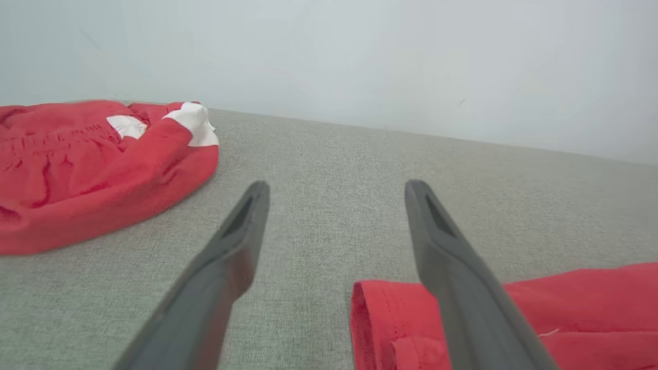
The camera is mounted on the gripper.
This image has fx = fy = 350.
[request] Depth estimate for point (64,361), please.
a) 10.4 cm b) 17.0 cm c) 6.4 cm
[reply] b)
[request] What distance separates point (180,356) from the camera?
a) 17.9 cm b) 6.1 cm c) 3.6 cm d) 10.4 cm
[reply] b)
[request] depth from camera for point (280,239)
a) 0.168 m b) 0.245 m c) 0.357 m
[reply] b)
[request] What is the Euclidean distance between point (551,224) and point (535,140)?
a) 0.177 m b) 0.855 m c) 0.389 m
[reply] c)
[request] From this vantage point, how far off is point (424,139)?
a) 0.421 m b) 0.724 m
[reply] a)
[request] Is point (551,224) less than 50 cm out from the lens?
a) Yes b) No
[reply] a)
